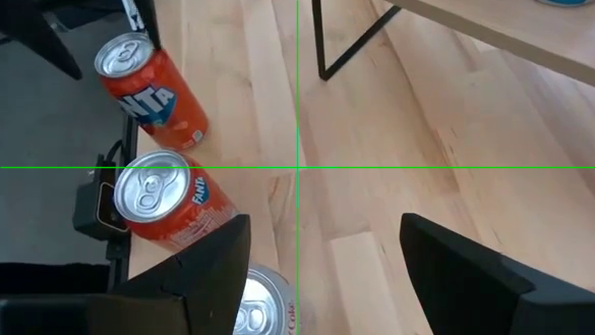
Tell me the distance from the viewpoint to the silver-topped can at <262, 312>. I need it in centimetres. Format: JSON {"value_cm": 17.7}
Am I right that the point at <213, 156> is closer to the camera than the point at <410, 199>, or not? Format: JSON {"value": false}
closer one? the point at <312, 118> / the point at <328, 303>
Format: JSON {"value": "point at <328, 303>"}
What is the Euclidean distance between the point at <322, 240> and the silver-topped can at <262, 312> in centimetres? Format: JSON {"value_cm": 14.2}
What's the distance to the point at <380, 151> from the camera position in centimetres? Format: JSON {"value_cm": 34.9}
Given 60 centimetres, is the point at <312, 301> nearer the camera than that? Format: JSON {"value": true}
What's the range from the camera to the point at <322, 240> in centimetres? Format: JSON {"value_cm": 31.2}
